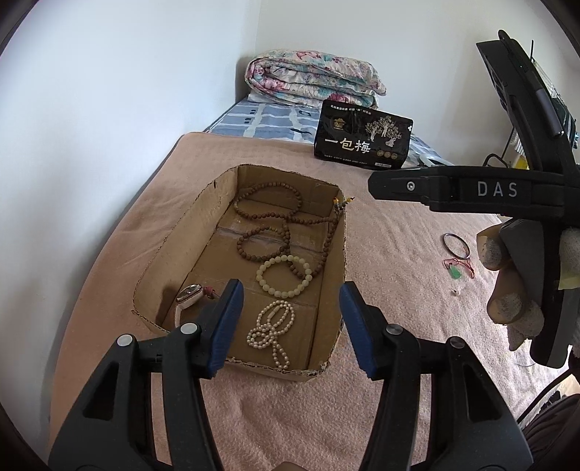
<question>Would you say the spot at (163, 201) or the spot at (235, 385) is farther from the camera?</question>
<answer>The spot at (163, 201)</answer>
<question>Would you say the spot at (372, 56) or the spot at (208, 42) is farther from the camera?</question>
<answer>The spot at (372, 56)</answer>
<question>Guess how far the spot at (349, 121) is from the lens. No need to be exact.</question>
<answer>465mm</answer>
